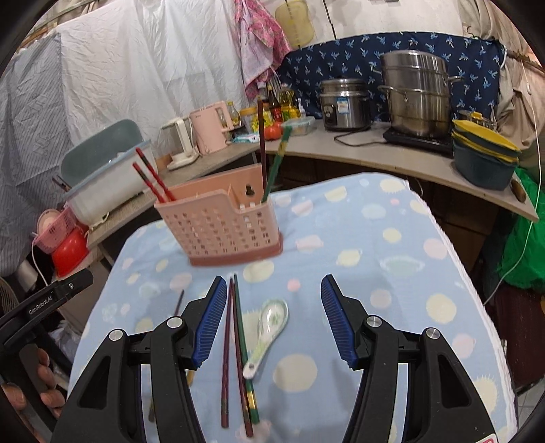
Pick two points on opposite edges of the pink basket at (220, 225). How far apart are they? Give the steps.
Physical size ≈ 15.8 cm
Edge pixels: (206, 177), (230, 264)
Apparent size = √((230 − 206)² + (264 − 177)²) = 90 px
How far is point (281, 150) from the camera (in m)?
0.248
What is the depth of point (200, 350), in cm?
6.8
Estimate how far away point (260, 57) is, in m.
1.028
